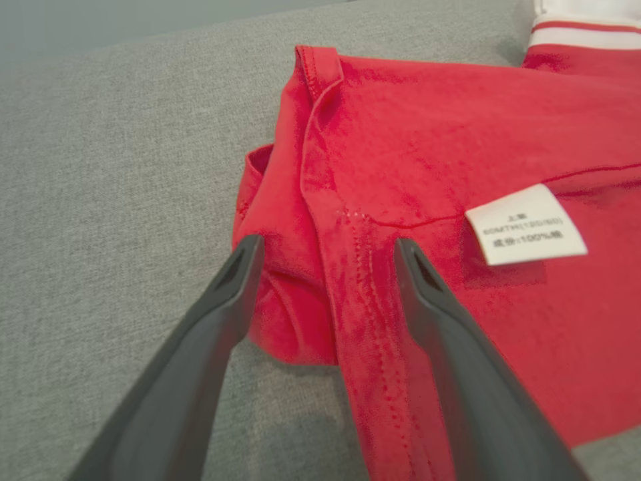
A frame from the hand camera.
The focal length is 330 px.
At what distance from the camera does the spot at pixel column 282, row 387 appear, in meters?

0.111

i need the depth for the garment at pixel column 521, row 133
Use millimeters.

122

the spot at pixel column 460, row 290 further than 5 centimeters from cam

yes

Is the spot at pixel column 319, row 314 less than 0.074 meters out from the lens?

no

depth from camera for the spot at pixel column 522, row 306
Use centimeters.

10.4

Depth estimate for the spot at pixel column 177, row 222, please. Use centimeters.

14.0

